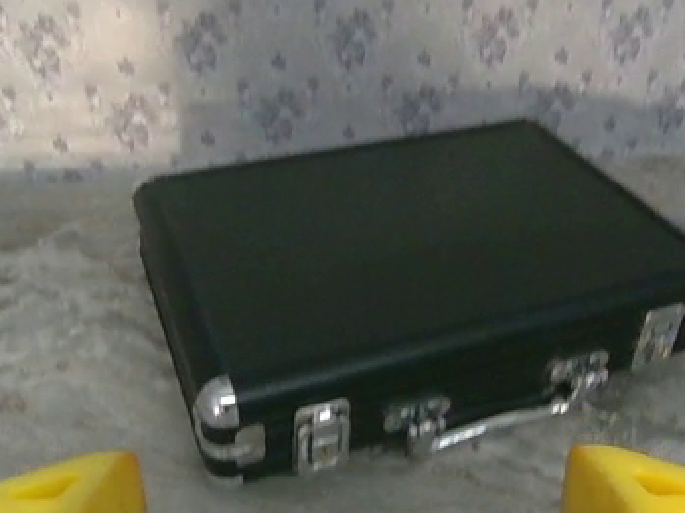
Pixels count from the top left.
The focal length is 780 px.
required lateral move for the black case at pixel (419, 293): Right.
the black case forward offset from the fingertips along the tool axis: 27 cm.
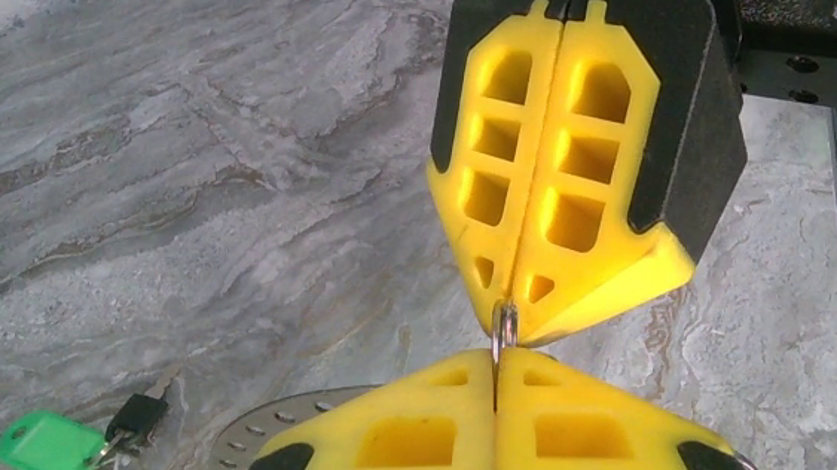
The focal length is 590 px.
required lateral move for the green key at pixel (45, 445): Left.
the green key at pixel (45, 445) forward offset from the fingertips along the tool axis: 9 cm.
